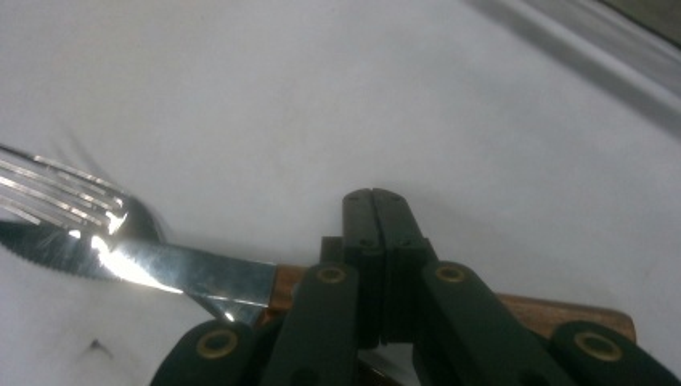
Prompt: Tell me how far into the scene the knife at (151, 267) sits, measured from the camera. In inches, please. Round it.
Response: Close to 4 in.

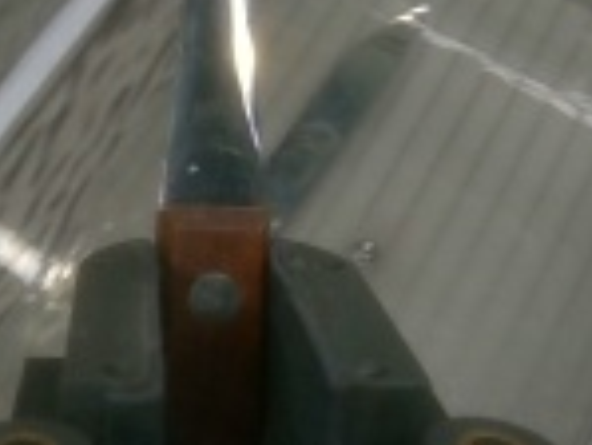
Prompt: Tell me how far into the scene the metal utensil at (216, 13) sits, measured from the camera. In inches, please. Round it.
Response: Close to 4 in.

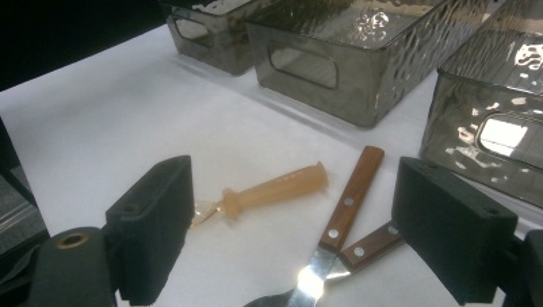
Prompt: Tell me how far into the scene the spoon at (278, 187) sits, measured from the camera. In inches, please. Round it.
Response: Close to 9 in.

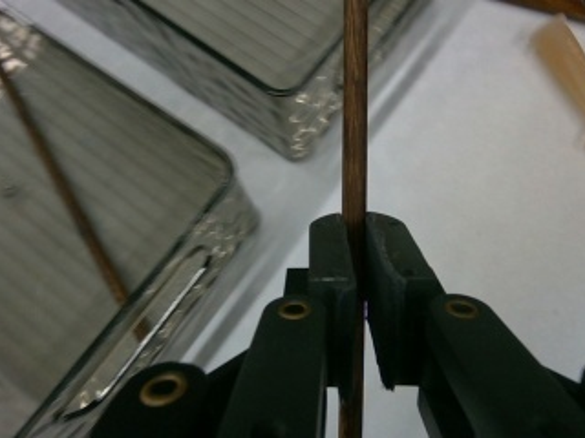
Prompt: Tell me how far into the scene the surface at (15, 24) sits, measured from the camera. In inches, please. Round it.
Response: Close to 10 in.

